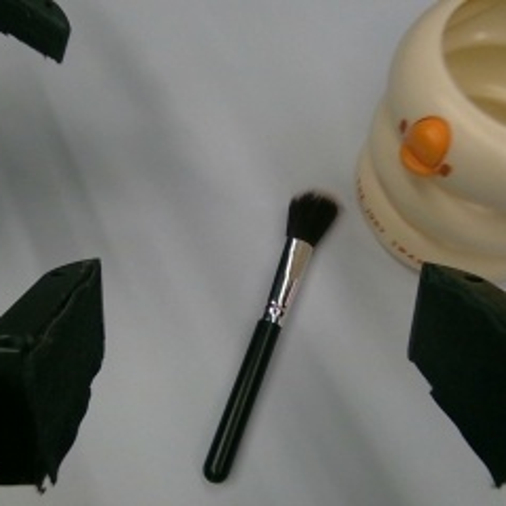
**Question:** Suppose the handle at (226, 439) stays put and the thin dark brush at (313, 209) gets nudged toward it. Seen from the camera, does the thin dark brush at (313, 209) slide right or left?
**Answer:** left

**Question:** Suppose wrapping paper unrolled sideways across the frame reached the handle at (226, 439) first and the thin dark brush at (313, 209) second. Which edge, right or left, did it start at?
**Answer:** left

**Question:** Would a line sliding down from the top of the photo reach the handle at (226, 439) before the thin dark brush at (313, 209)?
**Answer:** no

